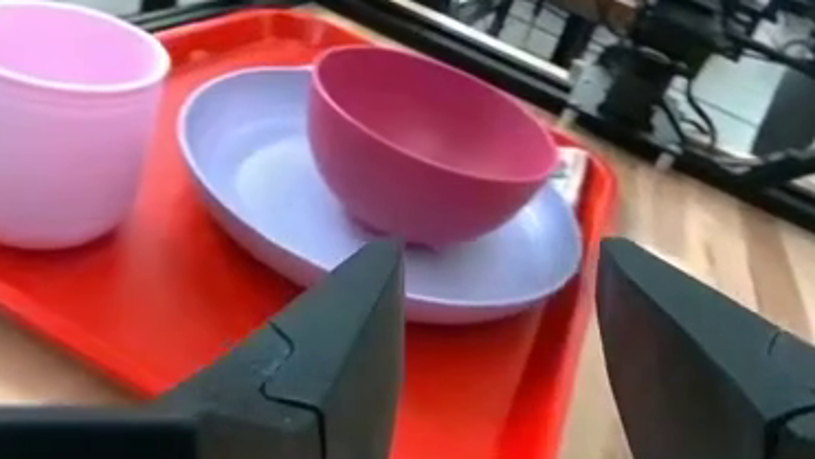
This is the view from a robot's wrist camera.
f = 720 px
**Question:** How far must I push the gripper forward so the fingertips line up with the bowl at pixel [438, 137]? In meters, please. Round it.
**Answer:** 0.35 meters.

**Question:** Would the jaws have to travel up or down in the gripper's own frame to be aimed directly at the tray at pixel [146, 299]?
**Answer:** In the end effector's frame, pointing straight at the tray at pixel [146, 299] requires the gripper to move down.

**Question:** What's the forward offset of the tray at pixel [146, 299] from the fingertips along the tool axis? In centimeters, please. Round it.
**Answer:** Something like 18 centimeters.

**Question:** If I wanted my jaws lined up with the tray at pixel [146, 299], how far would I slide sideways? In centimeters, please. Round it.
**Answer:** For the tray at pixel [146, 299]: 14 centimeters to the left.

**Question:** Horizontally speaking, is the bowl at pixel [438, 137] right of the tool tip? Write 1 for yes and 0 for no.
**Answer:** 0

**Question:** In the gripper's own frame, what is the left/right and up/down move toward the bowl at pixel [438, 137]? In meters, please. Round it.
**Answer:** The in-plane displacement from the gripper axis to the bowl at pixel [438, 137] amounts to 0.02 meters to the left and 0.10 meters down.

